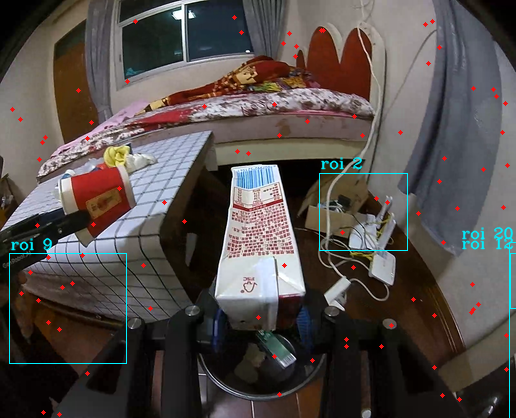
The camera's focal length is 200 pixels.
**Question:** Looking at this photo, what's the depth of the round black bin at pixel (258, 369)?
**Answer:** 16.5 inches

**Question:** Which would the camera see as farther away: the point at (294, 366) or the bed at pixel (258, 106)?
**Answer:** The bed at pixel (258, 106)

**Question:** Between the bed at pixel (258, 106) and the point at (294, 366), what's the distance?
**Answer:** 34.4 inches

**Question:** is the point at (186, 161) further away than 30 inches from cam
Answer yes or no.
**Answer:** No

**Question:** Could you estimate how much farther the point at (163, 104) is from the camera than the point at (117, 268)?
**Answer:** 38.6 inches

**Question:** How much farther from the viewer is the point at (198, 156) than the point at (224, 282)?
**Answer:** 14.1 inches

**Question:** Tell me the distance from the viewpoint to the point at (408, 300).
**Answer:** 21.2 inches

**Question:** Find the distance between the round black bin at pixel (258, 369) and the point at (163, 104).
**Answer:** 67.8 inches

